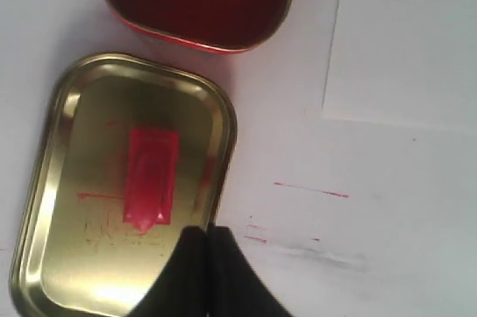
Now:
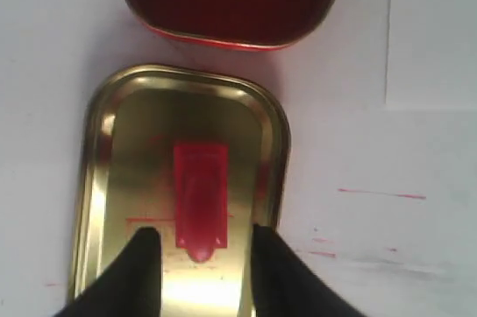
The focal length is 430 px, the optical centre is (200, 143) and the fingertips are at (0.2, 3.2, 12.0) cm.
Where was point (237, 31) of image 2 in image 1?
[200, 33]
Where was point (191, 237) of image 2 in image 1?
[137, 212]
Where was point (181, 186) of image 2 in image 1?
[133, 165]
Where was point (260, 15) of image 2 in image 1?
[222, 21]
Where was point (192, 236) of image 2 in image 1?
[138, 211]
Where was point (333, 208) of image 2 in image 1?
[268, 199]
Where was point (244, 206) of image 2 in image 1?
[189, 191]
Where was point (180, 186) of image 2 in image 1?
[132, 165]
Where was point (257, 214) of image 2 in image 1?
[200, 200]
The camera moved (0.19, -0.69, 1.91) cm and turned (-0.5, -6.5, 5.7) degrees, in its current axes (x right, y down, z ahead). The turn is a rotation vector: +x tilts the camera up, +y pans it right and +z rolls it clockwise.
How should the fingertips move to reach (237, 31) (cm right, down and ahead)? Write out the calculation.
In image 1: (200, 33)
Lens distortion: small
With the camera's turn undone = (200, 33) rotated by (0.5, 6.5, -5.7) degrees = (238, 27)
Shift in y = 27 − 31 = -4 px, too small to triangulate
Estimated depth ≈ 16.7 cm
Right of the camera = (x − centre x) × depth / focal length = (237 − 200) × 16.7 / 430 = 1.4 cm
Down from the camera = (y − centre y) × depth / focal length = (31 − 143) × 16.7 / 430 = -4.3 cm
Offset = (right, down, depth) − fingertips = (1.4, -4.3, 16.7) − (0.2, 3.2, 12.0) = (1.2, -7.5, 4.7) cm
Between the fingers? no
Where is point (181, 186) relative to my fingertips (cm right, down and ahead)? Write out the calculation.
In image 1: (133, 165)
Lens distortion: small
With the camera's turn undone = (133, 165) rotated by (0.5, 6.5, -5.7) degrees = (185, 165)
Shift in y = 165 − 186 = -21 px
Pixels from centre = 165 − 143 = 22 px
Depth = (focal length × move down − pixels from centre × move ahead) / shift = (430 × (-0.69) − 22 × 1.91) / (-21) = (-296.7 − 42.02) / (-21) = -338.72 / (-21) = 16.1 cm
Right of the camera = (x − centre x) × depth / focal length = (181 − 200) × 16.1 / 430 = -0.7 cm
Down from the camera = (y − centre y) × depth / focal length = (186 − 143) × 16.1 / 430 = 1.6 cm
Offset = (right, down, depth) − fingertips = (-0.7, 1.6, 16.1) − (0.2, 3.2, 12.0) = (-0.9, -1.6, 4.1) cm
Between the fingers? no
